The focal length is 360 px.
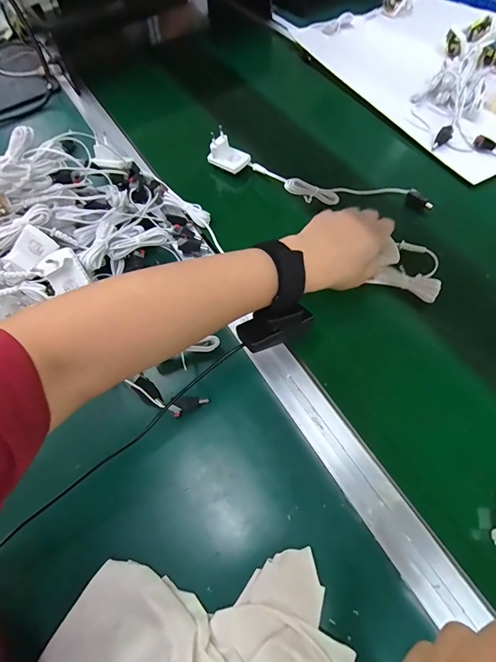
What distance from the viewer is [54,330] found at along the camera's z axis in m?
0.236

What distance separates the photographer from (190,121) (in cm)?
90.8

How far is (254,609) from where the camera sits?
0.283 m

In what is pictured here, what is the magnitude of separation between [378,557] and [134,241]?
0.415 meters

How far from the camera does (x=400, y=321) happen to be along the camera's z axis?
0.485 meters

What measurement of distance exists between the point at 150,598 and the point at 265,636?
9.3 cm

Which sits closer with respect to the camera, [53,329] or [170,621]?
[53,329]

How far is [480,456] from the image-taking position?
434mm

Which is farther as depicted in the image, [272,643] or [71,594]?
[71,594]

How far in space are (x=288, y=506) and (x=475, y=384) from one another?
0.987ft

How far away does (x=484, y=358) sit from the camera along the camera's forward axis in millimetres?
456

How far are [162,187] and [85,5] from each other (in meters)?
0.488

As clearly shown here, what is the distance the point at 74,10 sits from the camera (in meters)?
0.671

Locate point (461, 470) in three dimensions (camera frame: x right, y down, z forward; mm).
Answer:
(263, 172, 440)

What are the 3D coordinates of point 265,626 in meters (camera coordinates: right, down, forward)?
(0.014, 0.227, 0.275)

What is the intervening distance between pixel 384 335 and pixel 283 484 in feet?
0.855

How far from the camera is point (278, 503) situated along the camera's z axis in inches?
12.77

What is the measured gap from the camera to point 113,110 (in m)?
0.781

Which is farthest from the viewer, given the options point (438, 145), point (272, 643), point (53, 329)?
point (438, 145)

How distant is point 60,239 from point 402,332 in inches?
17.60

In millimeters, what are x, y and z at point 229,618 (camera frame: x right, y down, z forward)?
(-15, 227, 282)

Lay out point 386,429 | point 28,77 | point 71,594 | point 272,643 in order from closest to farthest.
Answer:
point 272,643 < point 71,594 < point 386,429 < point 28,77

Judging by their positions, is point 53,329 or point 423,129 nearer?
point 53,329
